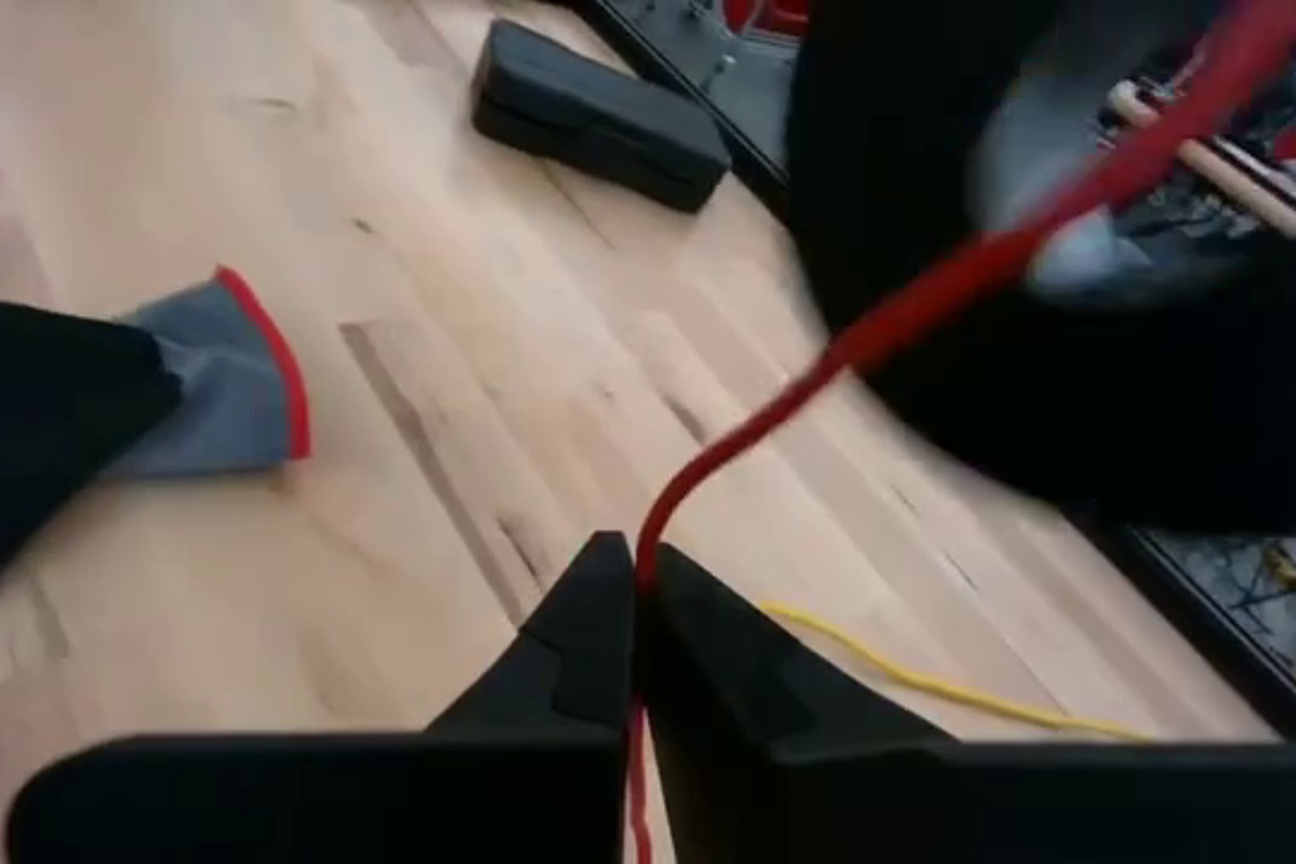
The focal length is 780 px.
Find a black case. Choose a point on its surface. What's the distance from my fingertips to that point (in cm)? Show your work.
Where the fingertips would meet: pixel (639, 568), depth: about 10.9 cm
Black case: pixel (567, 109), depth: about 44.4 cm
Ahead = object depth - fingertip depth = 44.4 - 10.9 = 33.5 cm
Right of the fingertips: about -0.9 cm
Down from the fingertips: about -20.7 cm
Distance = sqrt(ahead^2 + right^2 + down^2) = sqrt(33.5^2 + (-0.9)^2 + (-20.7)^2) = 39.4 cm
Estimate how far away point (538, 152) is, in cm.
45.9
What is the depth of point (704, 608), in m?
0.082
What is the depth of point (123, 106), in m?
0.336
